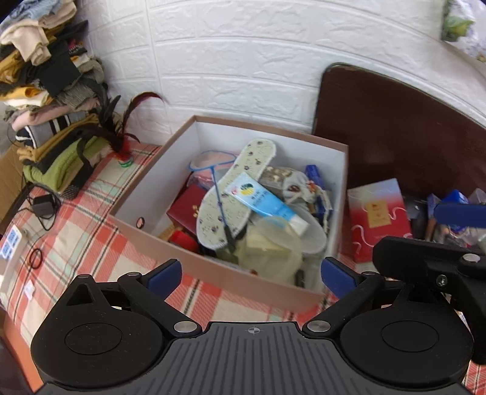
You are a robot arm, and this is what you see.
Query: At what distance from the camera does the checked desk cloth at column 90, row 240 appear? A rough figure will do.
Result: 38 centimetres.
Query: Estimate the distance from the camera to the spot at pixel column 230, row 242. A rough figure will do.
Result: 31 centimetres.
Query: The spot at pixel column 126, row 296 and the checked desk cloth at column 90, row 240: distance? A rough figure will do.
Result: 42 centimetres.
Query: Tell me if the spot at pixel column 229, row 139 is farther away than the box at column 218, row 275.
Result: Yes.
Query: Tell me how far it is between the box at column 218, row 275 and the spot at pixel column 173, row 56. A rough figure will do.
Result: 39 centimetres.
